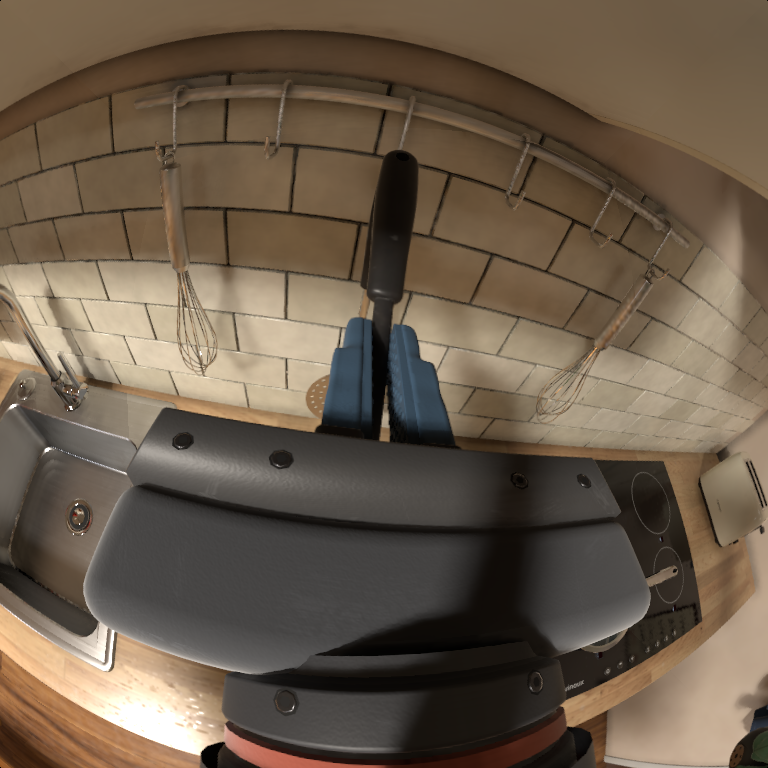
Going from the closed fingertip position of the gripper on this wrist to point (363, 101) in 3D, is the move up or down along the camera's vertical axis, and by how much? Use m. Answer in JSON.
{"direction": "up", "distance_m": 0.197}

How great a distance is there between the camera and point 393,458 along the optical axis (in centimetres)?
6.5

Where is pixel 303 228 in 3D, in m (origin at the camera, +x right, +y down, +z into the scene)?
(-0.086, -0.165, 0.314)

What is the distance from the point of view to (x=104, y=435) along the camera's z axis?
1.513 ft

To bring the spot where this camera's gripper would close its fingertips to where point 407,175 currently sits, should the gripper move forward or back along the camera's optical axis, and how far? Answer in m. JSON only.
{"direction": "forward", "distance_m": 0.020}

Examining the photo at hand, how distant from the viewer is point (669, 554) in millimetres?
516

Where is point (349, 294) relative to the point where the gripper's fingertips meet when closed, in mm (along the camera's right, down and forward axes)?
(-39, -87, 230)

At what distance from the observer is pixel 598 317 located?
0.390 meters

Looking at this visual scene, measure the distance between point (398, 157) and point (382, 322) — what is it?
5.10 inches

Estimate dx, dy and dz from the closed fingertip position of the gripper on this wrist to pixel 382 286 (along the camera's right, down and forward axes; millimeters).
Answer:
(2, -25, -2)

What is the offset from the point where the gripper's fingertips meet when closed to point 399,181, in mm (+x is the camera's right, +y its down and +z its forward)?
(12, -99, 17)

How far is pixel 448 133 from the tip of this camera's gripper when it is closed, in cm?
23.3

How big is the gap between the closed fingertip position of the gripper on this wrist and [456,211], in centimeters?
22.6

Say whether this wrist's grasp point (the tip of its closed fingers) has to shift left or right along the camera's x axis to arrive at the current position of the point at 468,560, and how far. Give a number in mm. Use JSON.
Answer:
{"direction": "right", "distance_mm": 17}

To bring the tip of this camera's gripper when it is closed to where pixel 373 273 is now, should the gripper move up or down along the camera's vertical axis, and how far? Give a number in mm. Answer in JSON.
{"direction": "up", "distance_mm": 33}

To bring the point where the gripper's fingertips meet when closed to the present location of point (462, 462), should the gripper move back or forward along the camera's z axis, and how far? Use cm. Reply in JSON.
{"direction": "back", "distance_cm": 8.4}

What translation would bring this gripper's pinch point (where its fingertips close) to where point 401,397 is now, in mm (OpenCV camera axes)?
(8, 25, -46)

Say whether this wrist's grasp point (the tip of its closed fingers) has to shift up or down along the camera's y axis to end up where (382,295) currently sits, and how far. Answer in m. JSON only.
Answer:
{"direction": "up", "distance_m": 0.021}
